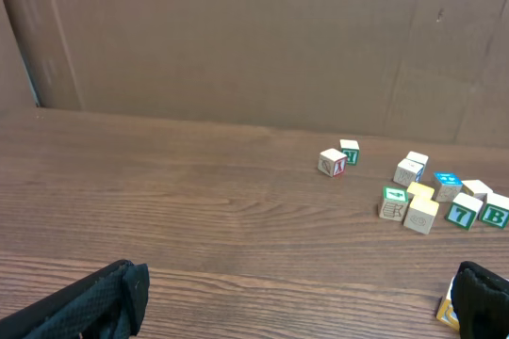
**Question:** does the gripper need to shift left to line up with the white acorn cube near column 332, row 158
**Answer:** No

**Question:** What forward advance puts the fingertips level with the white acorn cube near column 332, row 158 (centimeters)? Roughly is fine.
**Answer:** 35cm

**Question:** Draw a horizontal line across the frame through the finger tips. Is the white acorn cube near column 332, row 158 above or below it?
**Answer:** Above

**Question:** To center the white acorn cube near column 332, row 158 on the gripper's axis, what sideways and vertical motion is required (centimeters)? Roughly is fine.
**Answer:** Right by 7cm, down by 11cm

